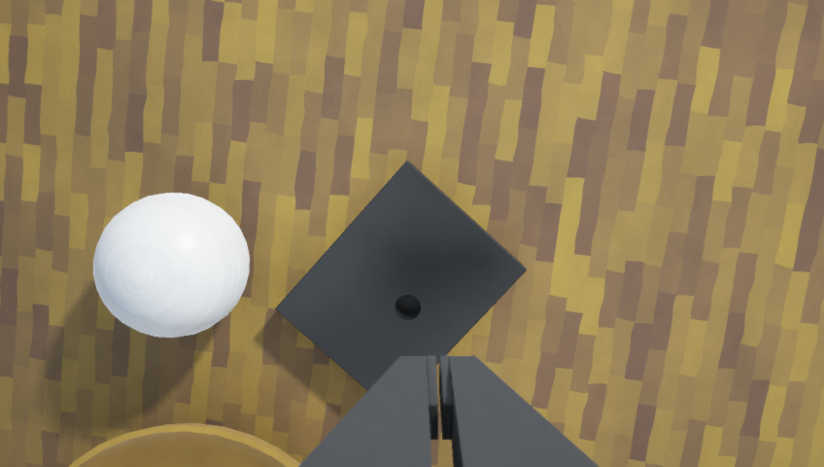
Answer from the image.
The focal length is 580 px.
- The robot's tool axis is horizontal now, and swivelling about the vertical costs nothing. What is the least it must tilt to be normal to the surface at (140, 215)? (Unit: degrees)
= 40
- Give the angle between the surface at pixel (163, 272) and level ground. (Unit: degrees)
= 20
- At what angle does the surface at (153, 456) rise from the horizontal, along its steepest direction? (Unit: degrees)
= 38
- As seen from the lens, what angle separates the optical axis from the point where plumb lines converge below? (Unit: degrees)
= 7
